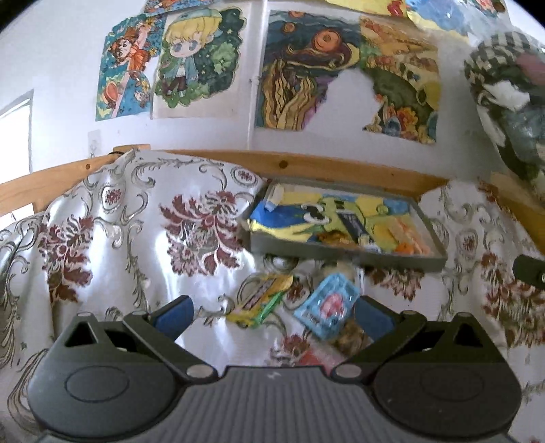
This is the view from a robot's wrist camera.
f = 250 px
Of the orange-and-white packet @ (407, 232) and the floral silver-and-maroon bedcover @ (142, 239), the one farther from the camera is the orange-and-white packet.
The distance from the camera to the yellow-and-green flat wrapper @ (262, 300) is 34.1 cm.
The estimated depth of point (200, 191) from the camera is 45.3 cm.
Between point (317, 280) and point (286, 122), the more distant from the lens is point (286, 122).
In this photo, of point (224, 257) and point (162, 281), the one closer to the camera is point (162, 281).
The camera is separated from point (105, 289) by 27.7 cm.
